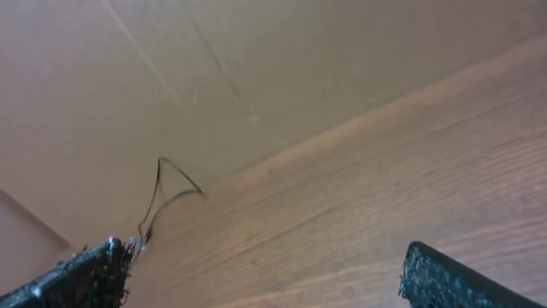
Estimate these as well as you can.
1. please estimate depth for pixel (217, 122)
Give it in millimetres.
approx. 683 mm
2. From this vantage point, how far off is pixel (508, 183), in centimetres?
approx. 33.9 cm
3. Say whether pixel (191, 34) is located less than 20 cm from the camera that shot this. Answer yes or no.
no
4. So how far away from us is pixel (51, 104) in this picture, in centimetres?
approx. 69.3 cm
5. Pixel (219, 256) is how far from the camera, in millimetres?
approx. 516 mm
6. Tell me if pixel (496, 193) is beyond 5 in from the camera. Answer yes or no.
yes
